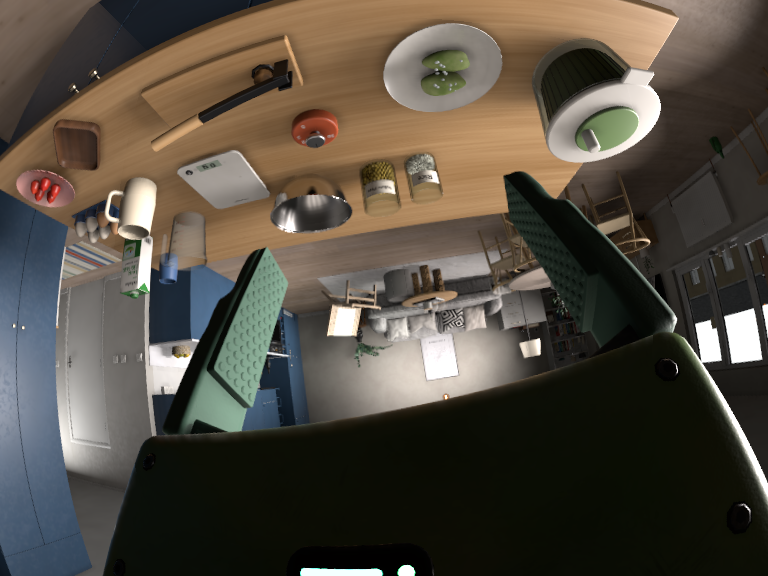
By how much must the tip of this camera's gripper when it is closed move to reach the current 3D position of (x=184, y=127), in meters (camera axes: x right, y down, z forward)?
(-0.323, -0.235, 0.305)

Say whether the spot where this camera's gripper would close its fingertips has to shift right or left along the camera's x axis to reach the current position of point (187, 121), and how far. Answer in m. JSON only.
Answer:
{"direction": "left", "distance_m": 0.318}

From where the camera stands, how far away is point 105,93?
1.327 feet

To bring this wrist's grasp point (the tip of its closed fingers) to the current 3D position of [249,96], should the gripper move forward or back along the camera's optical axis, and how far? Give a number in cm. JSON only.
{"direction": "forward", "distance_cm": 31.5}

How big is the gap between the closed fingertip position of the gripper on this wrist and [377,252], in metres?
3.930

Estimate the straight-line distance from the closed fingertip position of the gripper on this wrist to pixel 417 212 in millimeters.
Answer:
1021

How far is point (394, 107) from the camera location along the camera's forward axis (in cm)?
63.5

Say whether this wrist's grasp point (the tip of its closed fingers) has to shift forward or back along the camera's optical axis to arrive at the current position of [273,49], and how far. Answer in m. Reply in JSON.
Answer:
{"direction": "forward", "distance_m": 0.285}

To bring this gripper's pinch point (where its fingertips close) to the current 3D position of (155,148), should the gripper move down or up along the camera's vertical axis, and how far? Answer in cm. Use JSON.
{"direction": "up", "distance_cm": 20.7}

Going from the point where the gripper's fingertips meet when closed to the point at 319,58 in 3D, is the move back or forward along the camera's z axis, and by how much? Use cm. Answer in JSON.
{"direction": "forward", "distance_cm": 34.0}

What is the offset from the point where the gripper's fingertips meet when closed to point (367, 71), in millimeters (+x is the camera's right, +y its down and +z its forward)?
(-31, -362, 387)

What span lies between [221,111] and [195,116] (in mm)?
44

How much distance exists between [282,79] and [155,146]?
0.779ft

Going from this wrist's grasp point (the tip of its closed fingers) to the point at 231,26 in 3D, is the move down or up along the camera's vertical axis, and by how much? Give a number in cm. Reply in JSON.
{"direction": "up", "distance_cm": 37.1}

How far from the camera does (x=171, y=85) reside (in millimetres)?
435

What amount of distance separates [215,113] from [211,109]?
0.40 inches

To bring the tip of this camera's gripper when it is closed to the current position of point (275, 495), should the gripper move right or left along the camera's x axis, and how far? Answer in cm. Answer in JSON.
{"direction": "left", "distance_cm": 1.7}

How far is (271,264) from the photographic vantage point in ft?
0.483

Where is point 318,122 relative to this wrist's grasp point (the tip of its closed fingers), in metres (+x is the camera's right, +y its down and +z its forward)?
(-0.129, -0.298, 0.466)

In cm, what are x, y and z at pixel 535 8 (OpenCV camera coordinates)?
(25.0, -46.1, 39.7)
